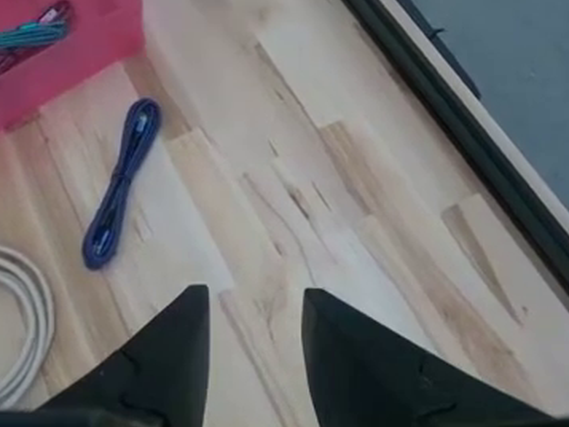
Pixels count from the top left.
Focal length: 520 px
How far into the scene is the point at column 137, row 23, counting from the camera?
The z-distance from the camera to the point at column 137, row 23 is 478 mm.
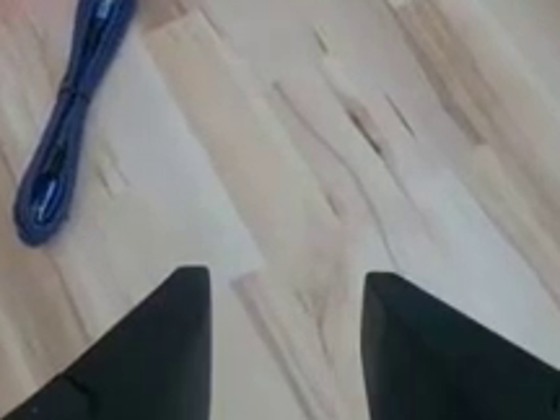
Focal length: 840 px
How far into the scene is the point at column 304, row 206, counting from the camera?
The z-distance from the camera to the point at column 304, row 206 is 445 mm.
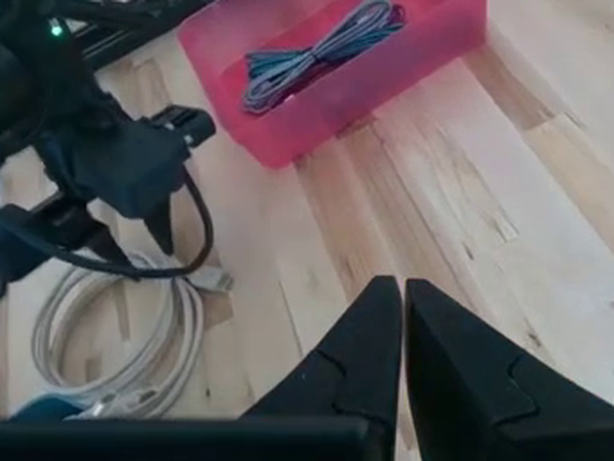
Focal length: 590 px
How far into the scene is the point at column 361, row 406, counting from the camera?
The z-distance from the camera to the point at column 361, row 406 is 62 mm.
